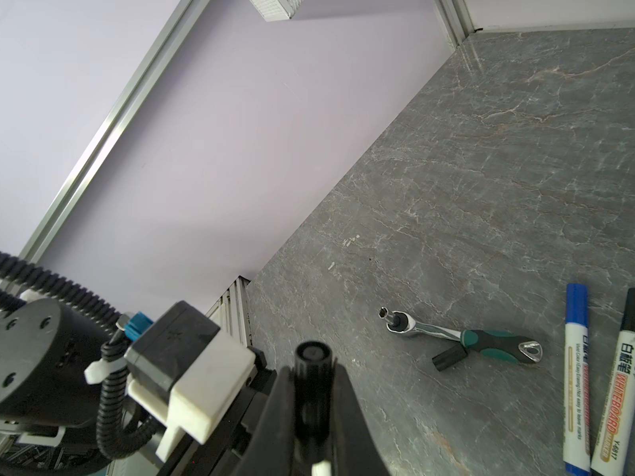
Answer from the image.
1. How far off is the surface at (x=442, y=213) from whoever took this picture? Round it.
From the look of it, the surface at (x=442, y=213) is 38 cm from the camera.
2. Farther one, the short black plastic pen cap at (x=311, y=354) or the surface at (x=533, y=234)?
Depth comparison of the short black plastic pen cap at (x=311, y=354) and the surface at (x=533, y=234): the farther is the surface at (x=533, y=234).
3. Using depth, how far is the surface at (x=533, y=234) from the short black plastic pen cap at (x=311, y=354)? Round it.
A string stretched from the surface at (x=533, y=234) to the short black plastic pen cap at (x=311, y=354) would measure 32 cm.
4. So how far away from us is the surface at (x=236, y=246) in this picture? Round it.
The surface at (x=236, y=246) lies at roughly 64 cm from the camera.
